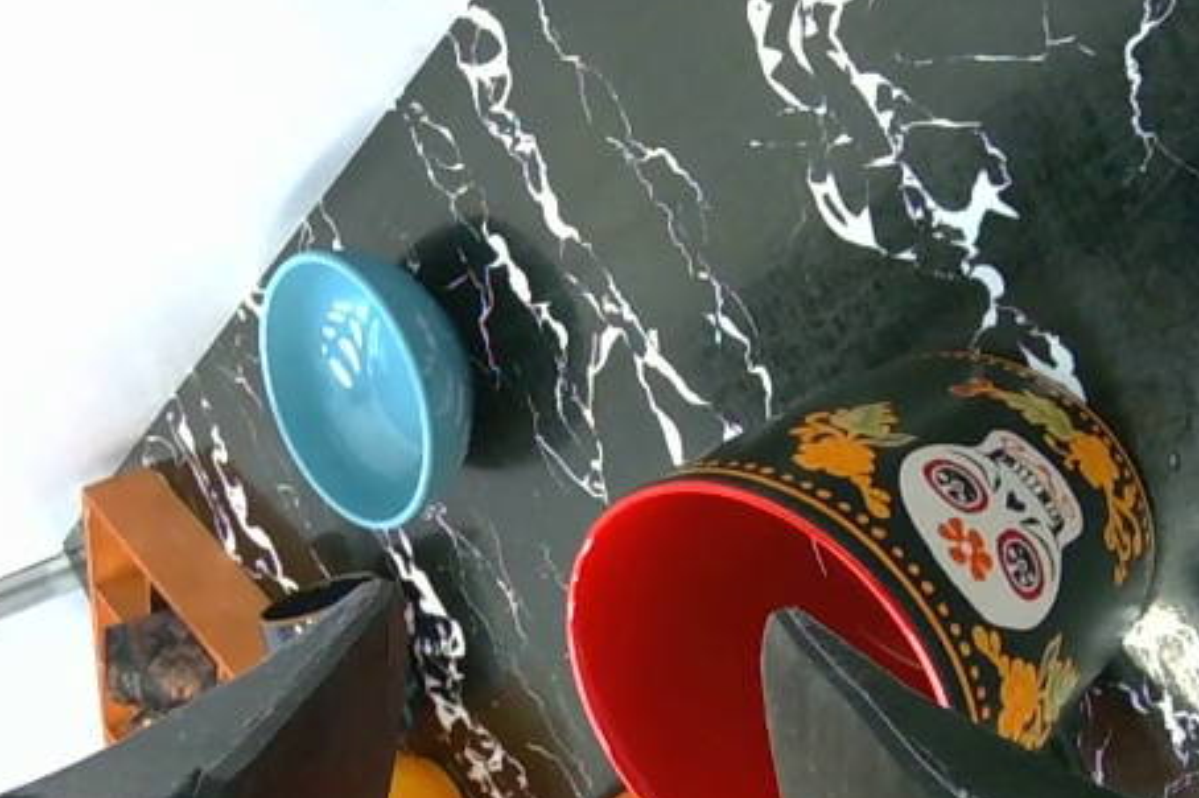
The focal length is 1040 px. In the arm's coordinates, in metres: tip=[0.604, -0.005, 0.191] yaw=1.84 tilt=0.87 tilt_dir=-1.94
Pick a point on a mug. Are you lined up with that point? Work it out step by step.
Mug: at (938, 503)
Going straight down, the gripper lands at: (906, 444)
Gap right in the picture ≈ 0.011 m
Gap up in the picture ≈ -0.008 m
Picture right, in the arm's axes = (cos(yaw), sin(yaw)) = (cos(1.84), sin(1.84)) = (-0.266, 0.964)
Picture up, in the arm's axes = (-sin(yaw), cos(yaw)) = (-0.964, -0.266)
Move = gap right × picture right + gap up × picture up = 0.011 × (-0.266, 0.964) + (-0.008) × (-0.964, -0.266) = (0.005, 0.013) m
Goal = tip + move = (0.604, -0.005) + (0.005, 0.013) = (0.609, 0.008) m
Distance to move = √(0.005² + 0.013²) = 0.014 m
Lined up (within 0.02 m)? 0.014 < 0.02, so yes
